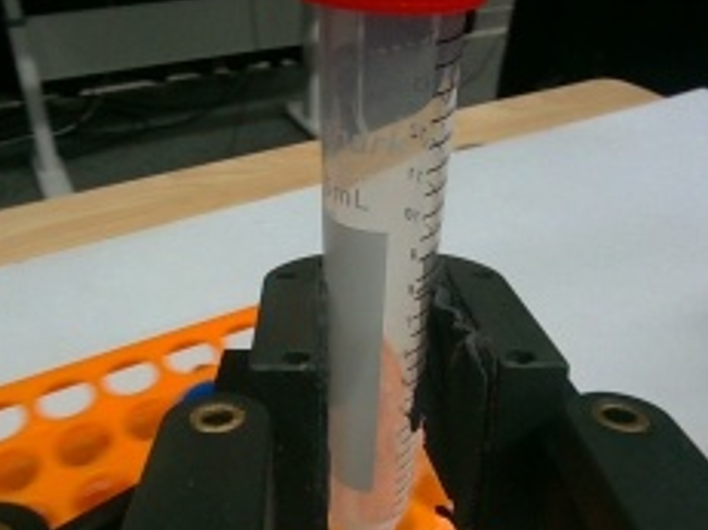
depth from camera for the red-capped tube located at (387, 231)
(in cm) Digits only.
Answer:
7.4
From the camera's viewpoint, is the spot at pixel (350, 96) closer in than the spot at pixel (151, 41)?
Answer:
Yes
Which of these two is further from the camera: the spot at pixel (114, 62), the spot at pixel (706, 50)?
Answer:
spot at pixel (114, 62)
